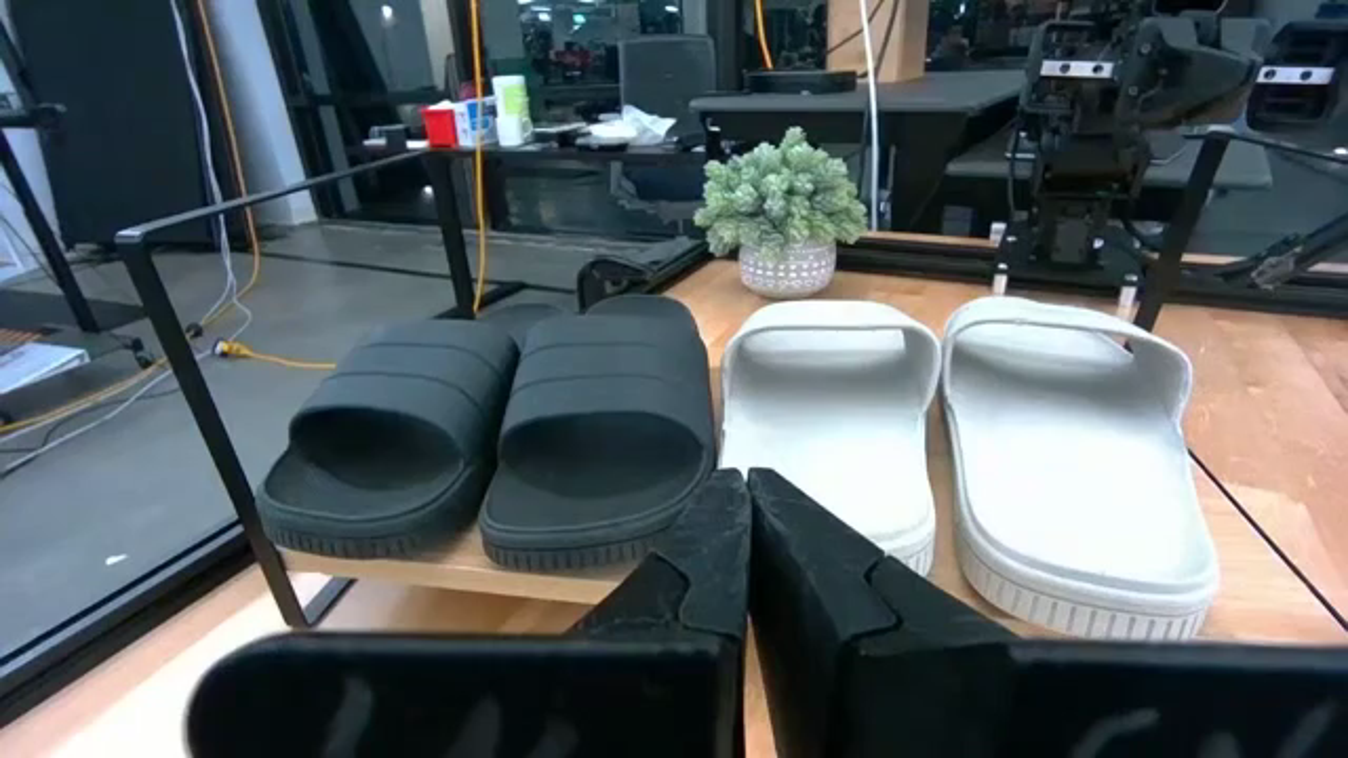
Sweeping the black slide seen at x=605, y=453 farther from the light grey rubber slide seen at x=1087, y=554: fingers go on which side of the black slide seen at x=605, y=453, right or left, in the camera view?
right

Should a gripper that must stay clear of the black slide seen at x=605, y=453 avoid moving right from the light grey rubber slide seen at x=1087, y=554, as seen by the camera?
no

